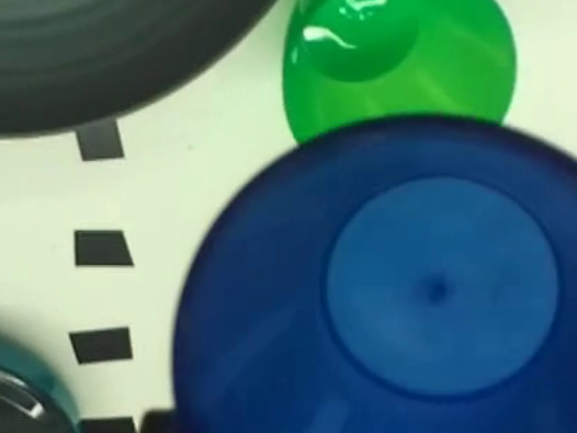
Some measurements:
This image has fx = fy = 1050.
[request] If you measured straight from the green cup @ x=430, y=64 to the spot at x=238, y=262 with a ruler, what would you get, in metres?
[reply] 0.248 metres
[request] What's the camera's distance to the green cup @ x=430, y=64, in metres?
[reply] 0.390 metres
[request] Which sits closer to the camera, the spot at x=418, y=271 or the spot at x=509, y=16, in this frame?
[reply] the spot at x=418, y=271
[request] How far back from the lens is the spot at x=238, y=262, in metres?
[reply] 0.157 metres
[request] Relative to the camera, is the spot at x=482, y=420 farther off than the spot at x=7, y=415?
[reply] nope
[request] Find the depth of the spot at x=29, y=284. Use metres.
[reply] 0.455 metres
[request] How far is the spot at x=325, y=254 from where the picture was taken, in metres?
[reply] 0.154 metres
